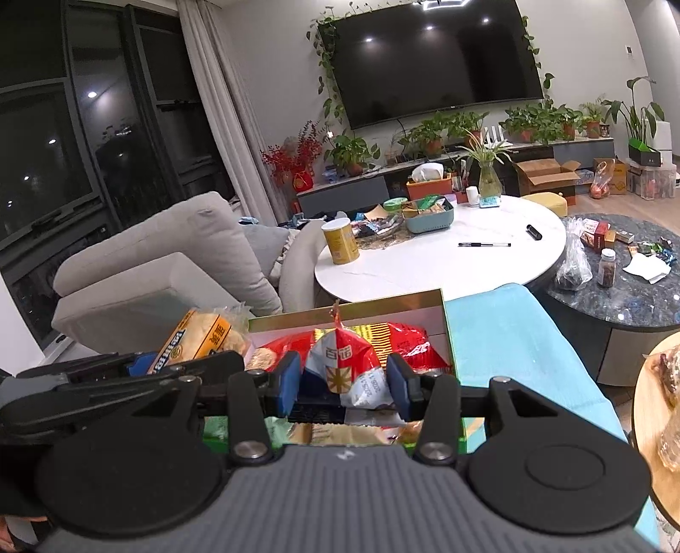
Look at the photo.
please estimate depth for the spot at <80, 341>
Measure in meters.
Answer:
0.630 m
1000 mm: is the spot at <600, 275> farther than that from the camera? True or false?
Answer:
false
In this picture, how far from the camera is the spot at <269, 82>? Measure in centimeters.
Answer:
213.6 cm
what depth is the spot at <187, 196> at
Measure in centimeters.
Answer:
186.6 cm
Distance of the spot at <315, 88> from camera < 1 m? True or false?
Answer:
false
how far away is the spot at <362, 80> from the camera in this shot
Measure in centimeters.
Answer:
203.9 cm
